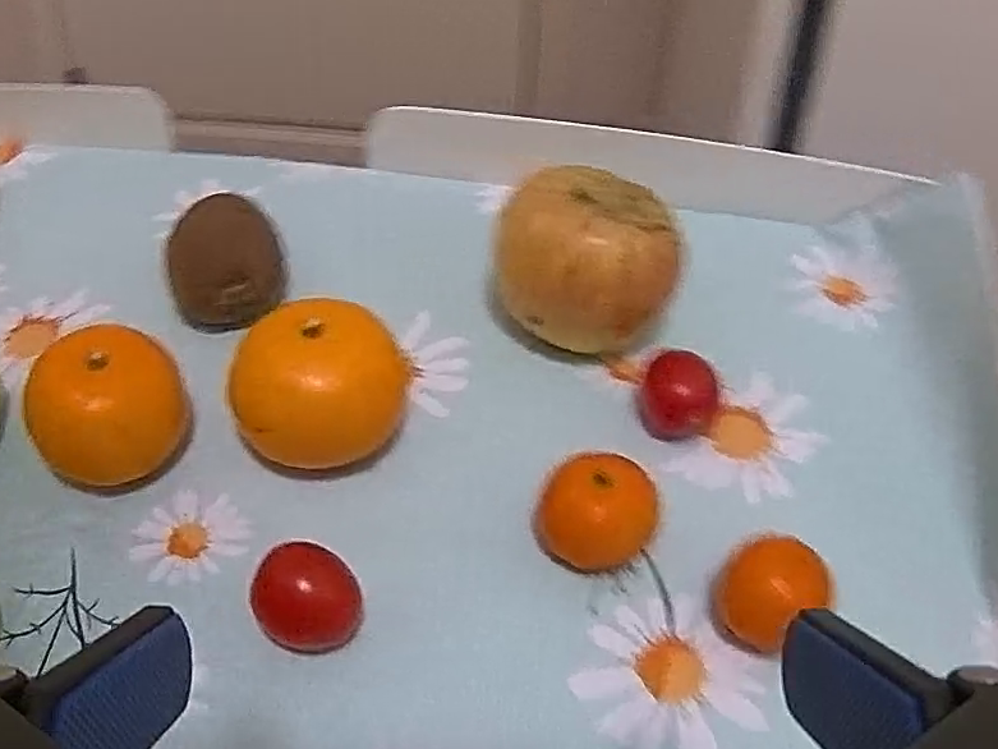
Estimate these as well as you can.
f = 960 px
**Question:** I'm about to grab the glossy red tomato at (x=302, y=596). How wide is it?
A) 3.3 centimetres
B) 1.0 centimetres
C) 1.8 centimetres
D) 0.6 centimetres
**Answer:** A)

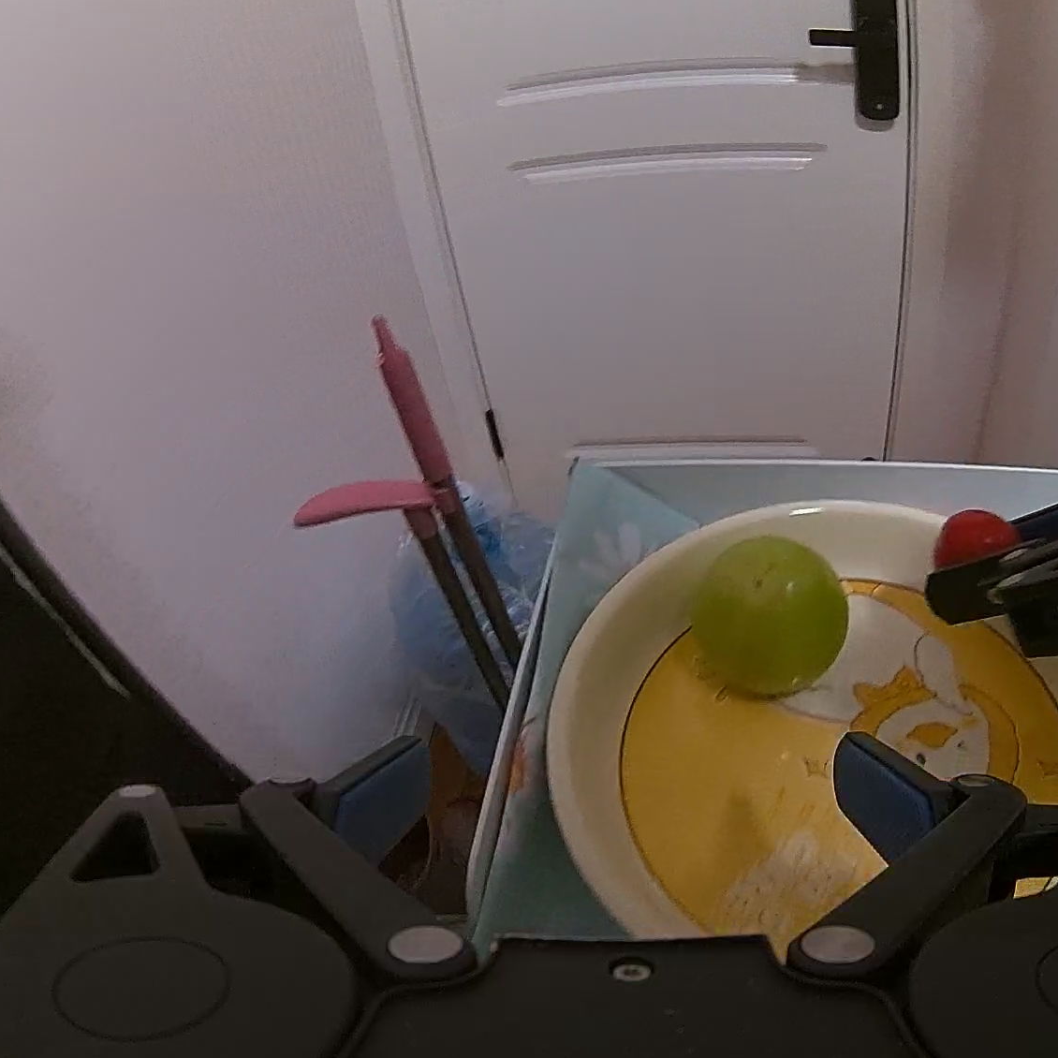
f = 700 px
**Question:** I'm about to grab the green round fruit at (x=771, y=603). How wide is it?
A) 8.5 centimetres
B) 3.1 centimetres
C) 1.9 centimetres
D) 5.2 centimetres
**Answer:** D)

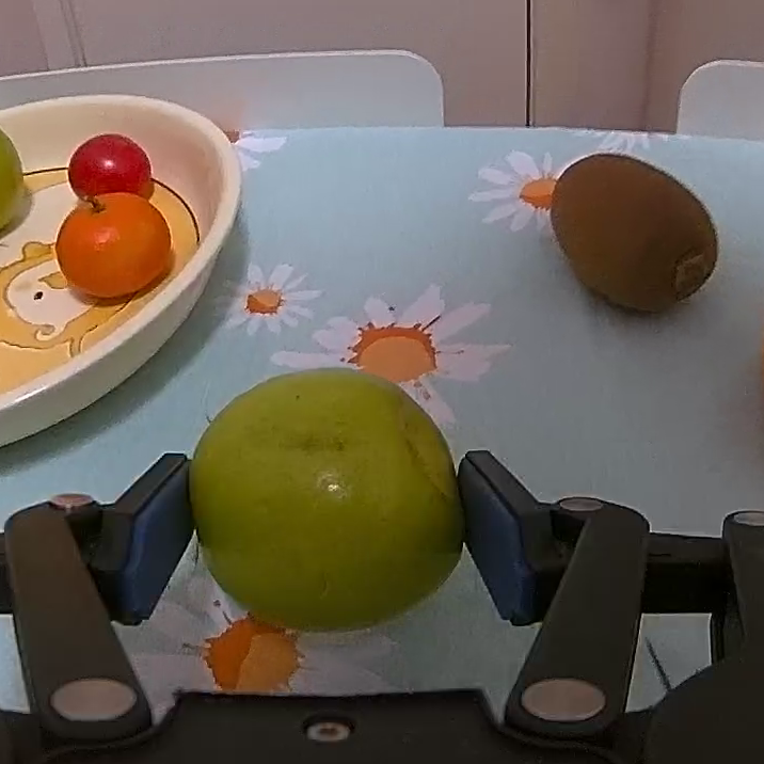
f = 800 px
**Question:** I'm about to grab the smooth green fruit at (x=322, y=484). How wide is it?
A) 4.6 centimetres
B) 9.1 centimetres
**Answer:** A)

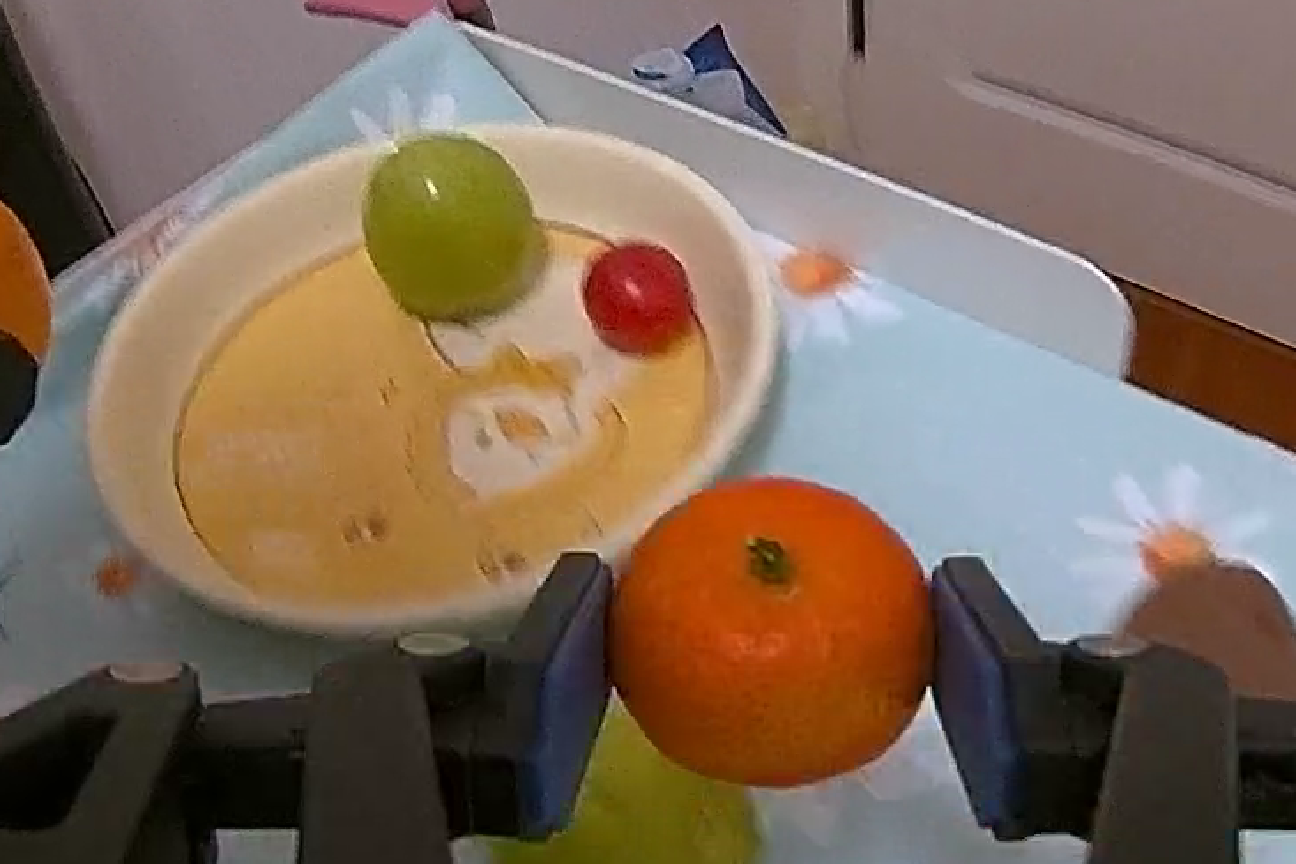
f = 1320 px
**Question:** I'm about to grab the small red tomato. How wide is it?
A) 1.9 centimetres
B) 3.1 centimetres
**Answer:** B)

